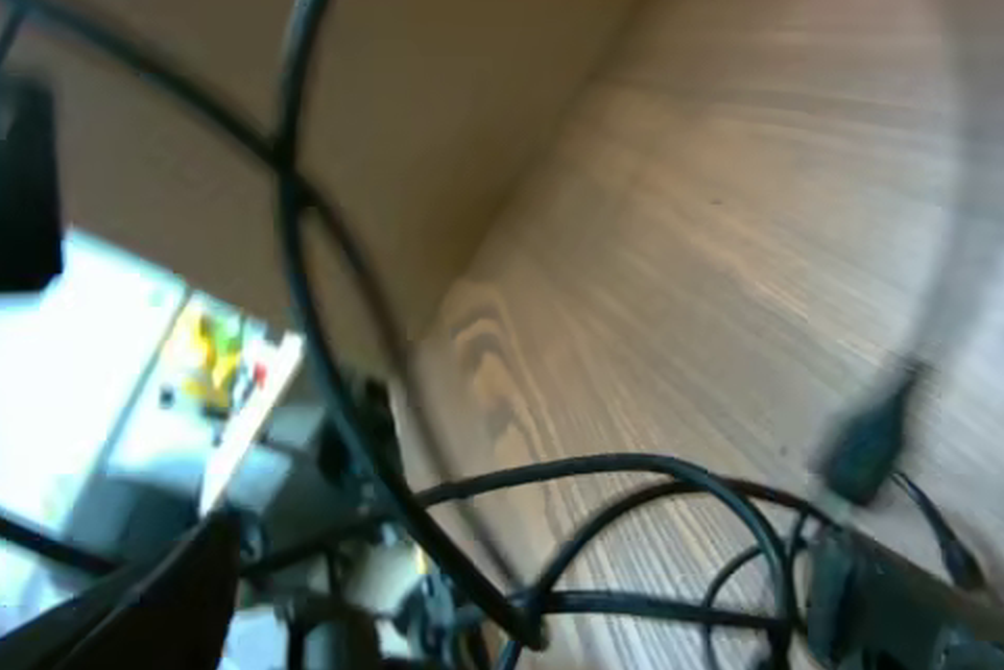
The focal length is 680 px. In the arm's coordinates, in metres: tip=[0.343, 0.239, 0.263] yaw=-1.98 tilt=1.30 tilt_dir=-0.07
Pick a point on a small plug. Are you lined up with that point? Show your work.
Small plug: pixel (871, 435)
Going straight down, the gripper lands: below the image
Gap right in the image: about -0.055 m
Gap up in the image: about 0.149 m
Image right, in the arm's axes = (cos(yaw), sin(yaw)) = (cos(-1.98), sin(-1.98)) = (-0.398, -0.917)
Image up, in the arm's axes = (-sin(yaw), cos(yaw)) = (0.917, -0.398)
Move = gap right * image right + gap up * image up = -0.055 * (-0.398, -0.917) + 0.149 * (0.917, -0.398) = (0.159, -0.009) m
Target = tip + move = (0.343, 0.239) + (0.159, -0.009) = (0.502, 0.230) m
Length of the move = sqrt(0.159^2 + (-0.009)^2) = 0.159 m
Lined up (within 0.02 m)? 0.159 >= 0.02, so no
